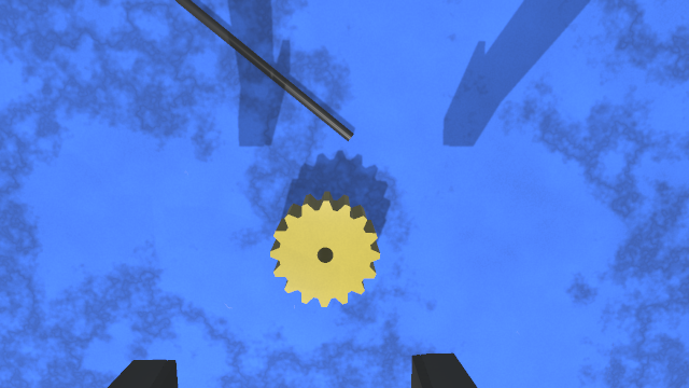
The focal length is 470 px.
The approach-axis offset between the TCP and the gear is 5.7 cm.
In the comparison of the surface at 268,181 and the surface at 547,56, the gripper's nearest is the surface at 268,181.
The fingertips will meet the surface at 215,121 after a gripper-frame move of 3.7 cm to the left, 6.5 cm up and 8.2 cm forward.
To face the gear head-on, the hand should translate 0.7 cm to the right and 1.0 cm up.
